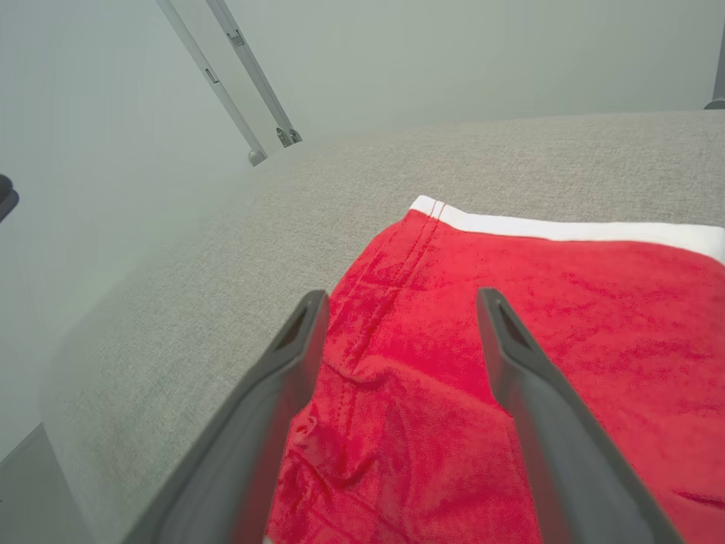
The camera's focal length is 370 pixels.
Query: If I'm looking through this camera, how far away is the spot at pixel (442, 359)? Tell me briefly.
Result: Estimated at 14.5 cm.
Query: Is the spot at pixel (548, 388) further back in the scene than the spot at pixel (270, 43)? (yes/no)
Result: no
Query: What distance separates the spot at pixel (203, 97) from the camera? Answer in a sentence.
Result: I'd say 86.6 cm.
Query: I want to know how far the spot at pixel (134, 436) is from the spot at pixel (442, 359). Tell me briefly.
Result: Roughly 24.0 cm in a straight line.
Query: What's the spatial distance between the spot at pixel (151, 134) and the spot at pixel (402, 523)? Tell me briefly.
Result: roughly 89.3 cm
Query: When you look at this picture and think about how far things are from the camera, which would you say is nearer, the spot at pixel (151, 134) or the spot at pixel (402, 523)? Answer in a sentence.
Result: The spot at pixel (402, 523) is closer.
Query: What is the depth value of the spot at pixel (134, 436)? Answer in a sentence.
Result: Its depth is about 26.6 cm.
